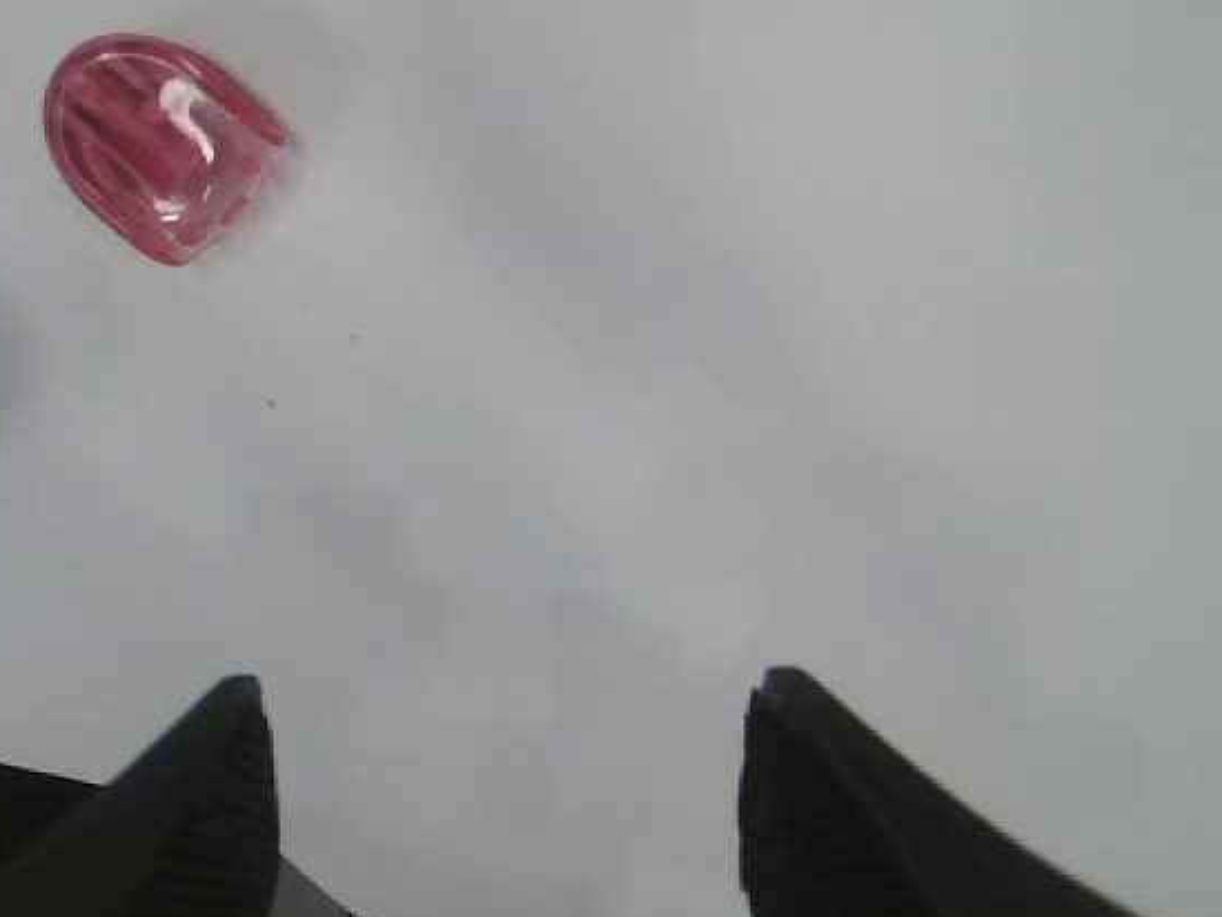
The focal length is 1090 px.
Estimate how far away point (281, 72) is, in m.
0.22
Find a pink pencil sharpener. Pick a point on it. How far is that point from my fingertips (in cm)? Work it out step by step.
Where the fingertips would meet: at (504, 704), depth ≈ 12.1 cm
Pink pencil sharpener: at (161, 139), depth ≈ 21.3 cm
Forward = object depth - fingertip depth = 21.3 - 12.1 = 9.2 cm
Right of the fingertips ≈ -6.7 cm
Down from the fingertips ≈ -9.0 cm
Distance = √(forward² + right² + down²) = √(9.2² + (-6.7)² + (-9.0)²) = 14.5 cm
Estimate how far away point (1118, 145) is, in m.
0.23
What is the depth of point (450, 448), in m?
0.25
